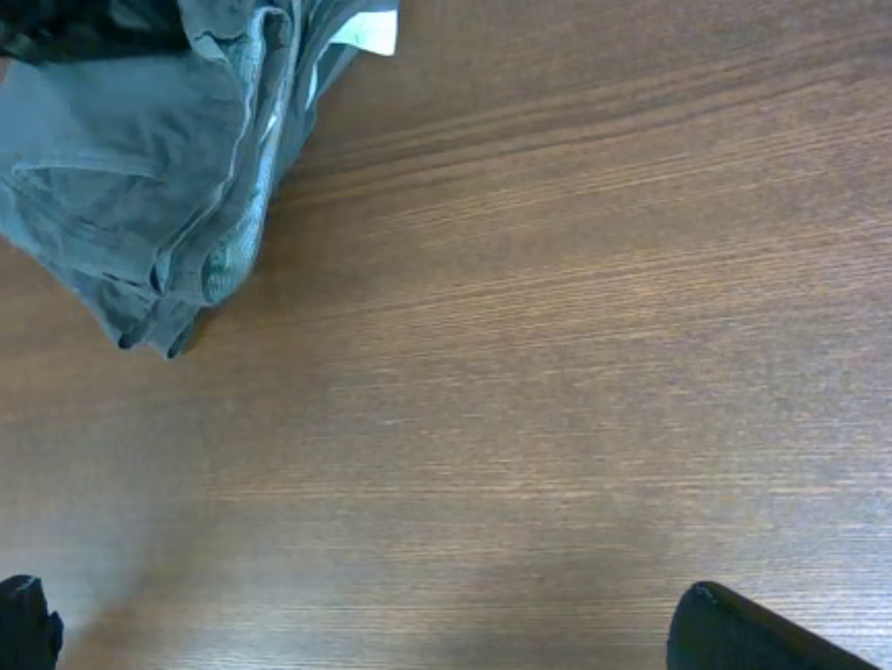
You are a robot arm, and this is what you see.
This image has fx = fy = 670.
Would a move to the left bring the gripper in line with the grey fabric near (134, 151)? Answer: yes
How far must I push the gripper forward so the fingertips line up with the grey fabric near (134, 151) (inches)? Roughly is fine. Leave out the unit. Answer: 14
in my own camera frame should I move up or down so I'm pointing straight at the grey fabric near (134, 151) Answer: up
